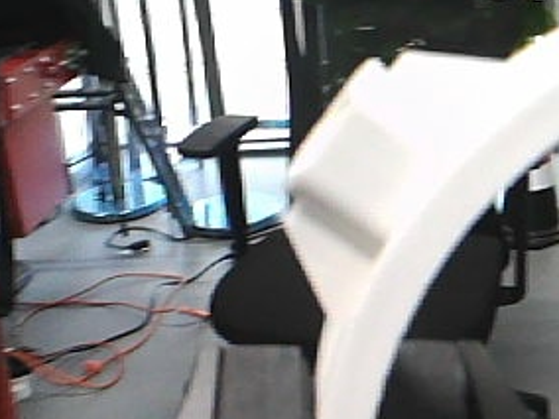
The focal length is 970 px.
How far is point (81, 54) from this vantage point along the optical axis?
2157 mm

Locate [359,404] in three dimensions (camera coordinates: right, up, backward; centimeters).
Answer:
(0.7, -1.7, -8.5)

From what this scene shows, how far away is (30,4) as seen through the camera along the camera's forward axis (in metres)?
1.989

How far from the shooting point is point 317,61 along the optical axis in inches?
73.25

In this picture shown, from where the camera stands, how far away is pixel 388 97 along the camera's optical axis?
0.298 feet

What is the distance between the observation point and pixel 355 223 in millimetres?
89

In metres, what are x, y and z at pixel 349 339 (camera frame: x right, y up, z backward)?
(0.006, -0.011, -0.084)

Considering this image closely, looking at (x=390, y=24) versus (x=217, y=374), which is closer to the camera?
(x=217, y=374)

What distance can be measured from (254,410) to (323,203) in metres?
0.021

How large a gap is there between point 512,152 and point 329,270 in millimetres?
24

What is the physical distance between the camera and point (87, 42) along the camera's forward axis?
2144 mm

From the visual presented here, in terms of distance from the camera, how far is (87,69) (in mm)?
2198

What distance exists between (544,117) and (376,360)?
25 mm

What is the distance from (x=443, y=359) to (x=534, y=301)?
7.631 ft

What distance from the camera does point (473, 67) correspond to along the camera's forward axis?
0.088 metres

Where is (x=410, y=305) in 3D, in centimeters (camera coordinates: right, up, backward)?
(1.1, -0.8, -8.2)

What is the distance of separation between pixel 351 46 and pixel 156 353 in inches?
35.62

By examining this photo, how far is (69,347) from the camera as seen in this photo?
2363 mm

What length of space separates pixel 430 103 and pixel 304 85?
1807 mm
